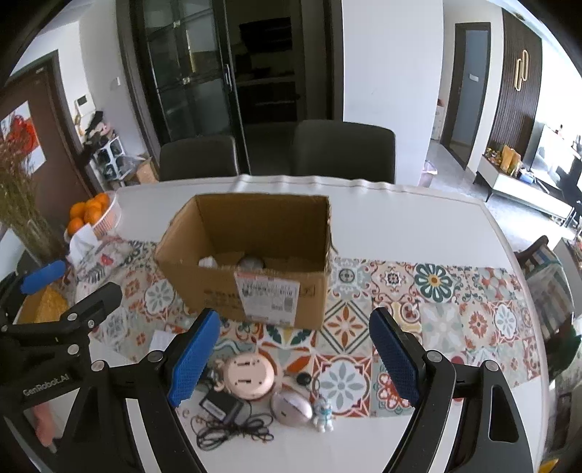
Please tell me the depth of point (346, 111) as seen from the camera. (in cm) About 115.1 centimetres
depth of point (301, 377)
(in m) About 0.293 metres
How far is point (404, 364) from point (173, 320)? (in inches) About 16.1 inches
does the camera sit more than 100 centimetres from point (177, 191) No
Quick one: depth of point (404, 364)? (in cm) About 7.4 centimetres
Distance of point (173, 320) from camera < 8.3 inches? No
